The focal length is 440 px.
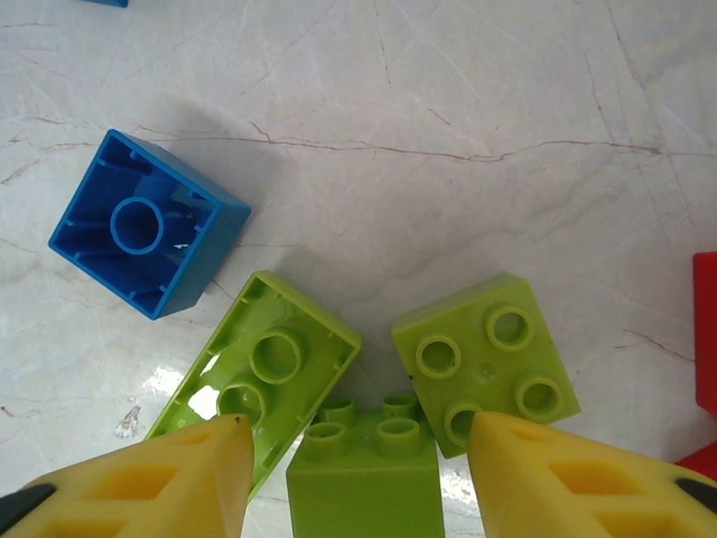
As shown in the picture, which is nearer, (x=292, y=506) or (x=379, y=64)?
(x=292, y=506)

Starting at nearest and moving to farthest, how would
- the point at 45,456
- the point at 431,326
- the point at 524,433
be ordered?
the point at 524,433, the point at 431,326, the point at 45,456

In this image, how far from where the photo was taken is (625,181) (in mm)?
107

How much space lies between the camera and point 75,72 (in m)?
0.122

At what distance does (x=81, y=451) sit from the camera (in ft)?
0.429

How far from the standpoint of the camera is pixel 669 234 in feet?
0.350

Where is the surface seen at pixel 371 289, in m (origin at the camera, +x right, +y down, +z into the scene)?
(0.005, 0.005, 0.117)

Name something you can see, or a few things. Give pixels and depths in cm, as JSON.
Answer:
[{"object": "studs-up lime brick", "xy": [487, 361], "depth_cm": 9.7}, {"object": "upturned lime brick", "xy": [263, 376], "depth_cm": 10.8}]

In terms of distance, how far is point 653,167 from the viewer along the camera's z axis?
0.348 ft

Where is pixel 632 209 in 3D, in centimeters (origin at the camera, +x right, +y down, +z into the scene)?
(6.9, -1.5, 10.7)

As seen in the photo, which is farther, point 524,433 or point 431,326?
point 431,326

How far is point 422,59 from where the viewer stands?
0.363 feet

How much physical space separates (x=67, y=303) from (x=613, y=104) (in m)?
0.156

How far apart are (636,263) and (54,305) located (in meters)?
0.160

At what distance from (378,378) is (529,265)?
0.049 metres

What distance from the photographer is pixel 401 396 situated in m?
0.114

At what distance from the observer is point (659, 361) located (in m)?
0.109

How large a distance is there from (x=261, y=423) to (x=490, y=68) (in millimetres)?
105
